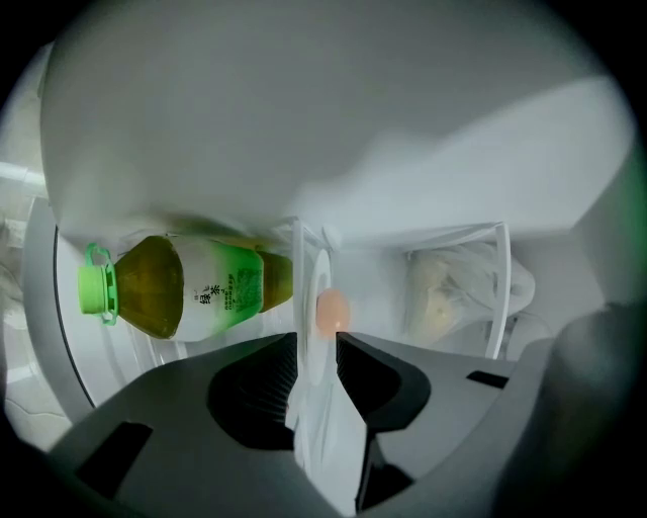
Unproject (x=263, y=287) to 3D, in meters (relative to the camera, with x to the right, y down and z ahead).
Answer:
(-0.068, 0.034, 0.176)

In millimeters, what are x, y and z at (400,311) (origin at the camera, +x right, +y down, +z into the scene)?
(219, 139, 373)

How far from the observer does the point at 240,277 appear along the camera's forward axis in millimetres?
132

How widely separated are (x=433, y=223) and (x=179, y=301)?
8.50 inches

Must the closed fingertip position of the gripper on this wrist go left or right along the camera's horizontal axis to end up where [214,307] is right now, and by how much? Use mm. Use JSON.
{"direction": "left", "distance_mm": 88}

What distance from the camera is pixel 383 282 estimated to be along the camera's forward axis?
380mm

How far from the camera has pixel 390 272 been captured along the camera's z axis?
377mm

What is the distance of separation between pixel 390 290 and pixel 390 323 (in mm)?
91

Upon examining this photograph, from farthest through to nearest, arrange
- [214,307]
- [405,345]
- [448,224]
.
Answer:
1. [405,345]
2. [448,224]
3. [214,307]

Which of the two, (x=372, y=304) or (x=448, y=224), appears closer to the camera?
(x=448, y=224)

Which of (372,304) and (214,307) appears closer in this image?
(214,307)

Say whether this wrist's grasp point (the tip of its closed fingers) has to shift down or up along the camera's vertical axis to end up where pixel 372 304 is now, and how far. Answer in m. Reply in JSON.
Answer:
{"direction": "down", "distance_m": 0.064}

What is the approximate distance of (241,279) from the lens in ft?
0.44

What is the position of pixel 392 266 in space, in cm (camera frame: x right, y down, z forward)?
(19.0, 1.8, 37.6)

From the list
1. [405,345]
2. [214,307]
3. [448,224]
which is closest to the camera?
[214,307]

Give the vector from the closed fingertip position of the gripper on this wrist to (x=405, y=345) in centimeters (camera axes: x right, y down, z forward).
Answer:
(22.8, 18.2, 24.4)

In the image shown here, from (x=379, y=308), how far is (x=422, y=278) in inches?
5.46

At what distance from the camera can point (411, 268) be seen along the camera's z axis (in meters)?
0.34

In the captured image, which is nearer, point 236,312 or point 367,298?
point 236,312

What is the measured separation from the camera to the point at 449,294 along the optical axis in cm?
24.7

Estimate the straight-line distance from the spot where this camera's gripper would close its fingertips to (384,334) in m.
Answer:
0.35

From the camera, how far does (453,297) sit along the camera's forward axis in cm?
24.3

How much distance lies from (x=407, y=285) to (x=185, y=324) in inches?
16.72

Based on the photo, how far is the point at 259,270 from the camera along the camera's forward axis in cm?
16.2

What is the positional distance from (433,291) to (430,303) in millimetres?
24

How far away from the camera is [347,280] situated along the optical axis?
393 millimetres

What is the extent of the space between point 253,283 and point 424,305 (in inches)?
12.98
